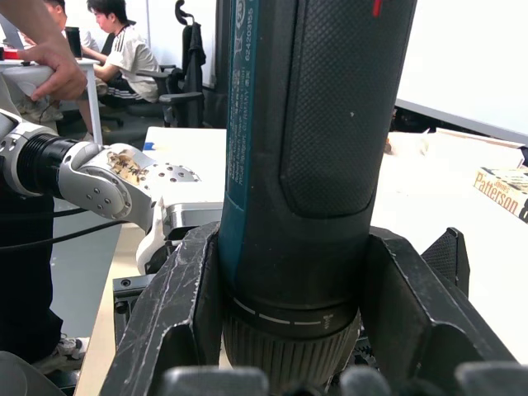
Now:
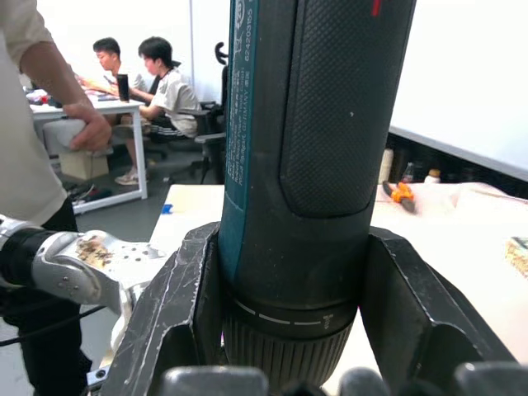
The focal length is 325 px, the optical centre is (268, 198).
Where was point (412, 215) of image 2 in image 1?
[388, 155]
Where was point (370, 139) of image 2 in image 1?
on the gripper
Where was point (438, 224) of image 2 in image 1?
[413, 162]
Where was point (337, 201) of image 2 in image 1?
on the gripper
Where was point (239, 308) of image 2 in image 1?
on the gripper
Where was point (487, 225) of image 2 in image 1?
[455, 163]
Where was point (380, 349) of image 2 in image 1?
on the gripper
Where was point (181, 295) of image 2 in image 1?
on the gripper
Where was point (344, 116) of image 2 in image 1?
on the gripper
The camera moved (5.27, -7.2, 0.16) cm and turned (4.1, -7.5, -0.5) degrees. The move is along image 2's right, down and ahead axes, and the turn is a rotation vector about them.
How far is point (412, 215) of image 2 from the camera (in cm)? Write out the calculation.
Match in image 1: (388, 155)
Lens distortion: small
With the camera's turn undone = (388, 155) rotated by (-4.1, 7.5, 0.5) degrees = (438, 178)
Parallax in y = 178 - 215 = -37 px
Pixels from centre = 178 - 198 = -20 px
Depth = (focal length * move down - pixels from centre * move ahead) / parallax = (325 * (-7.2) - (-20) * 0.16) / (-37) = (-2340 - (-3.2)) / (-37) = -2336.8 / (-37) = 63.2 cm
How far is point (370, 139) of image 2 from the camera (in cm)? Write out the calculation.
Match in image 1: it moves with the camera, so can't triangulate
Estimated depth ~ 6.4 cm
